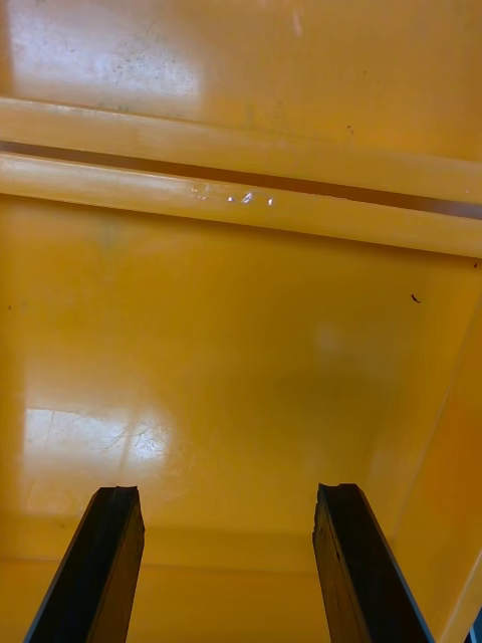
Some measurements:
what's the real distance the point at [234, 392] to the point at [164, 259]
About 9.4 centimeters.
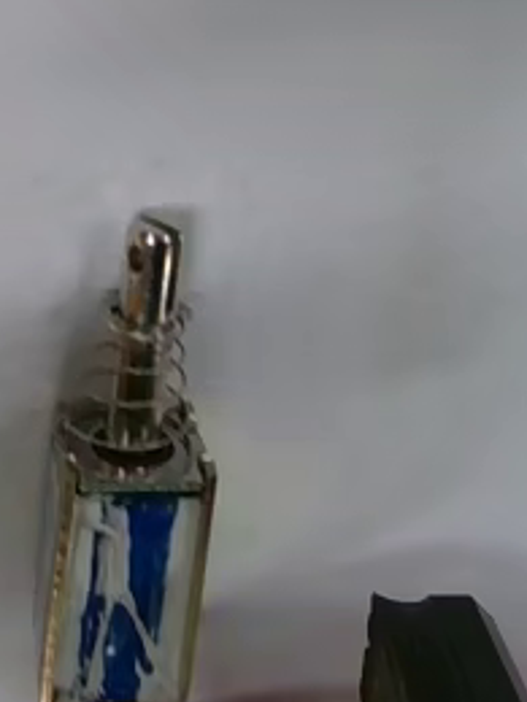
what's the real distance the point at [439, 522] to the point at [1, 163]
About 7.2 centimeters.
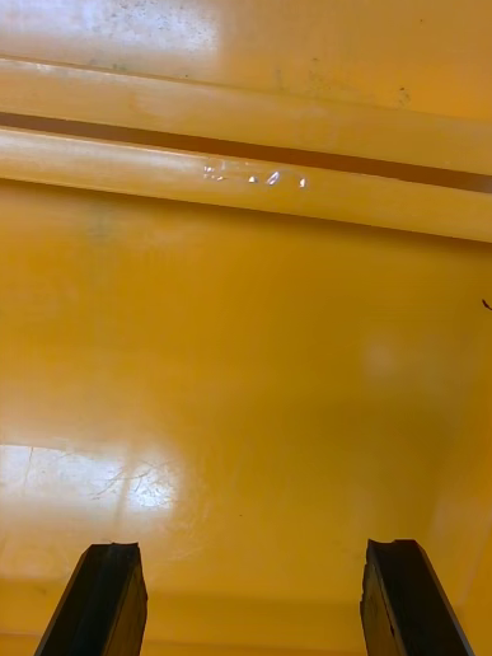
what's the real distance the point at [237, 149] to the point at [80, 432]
About 16.7 centimeters.
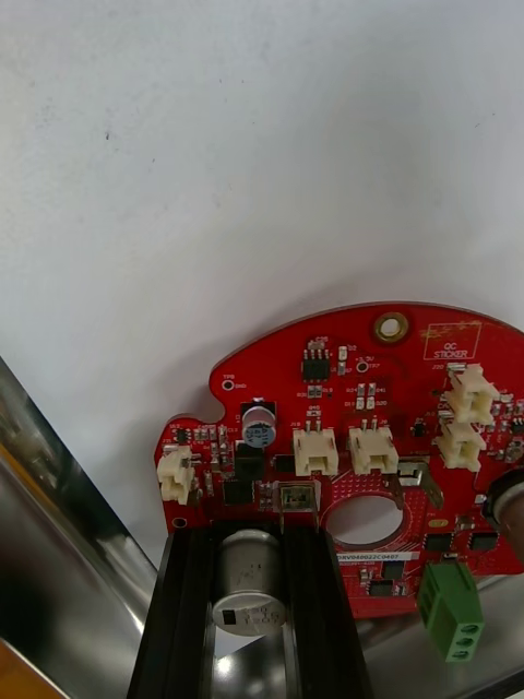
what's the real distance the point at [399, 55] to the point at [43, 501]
About 12.2 centimeters.
